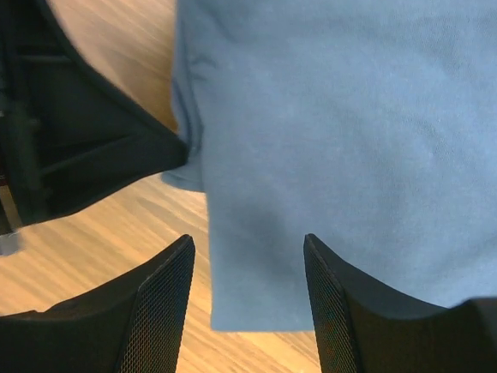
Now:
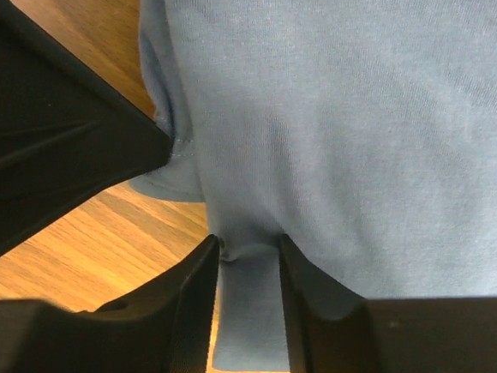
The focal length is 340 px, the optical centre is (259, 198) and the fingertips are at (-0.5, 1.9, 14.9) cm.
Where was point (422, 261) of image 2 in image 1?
[364, 238]
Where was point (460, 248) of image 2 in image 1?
[392, 227]
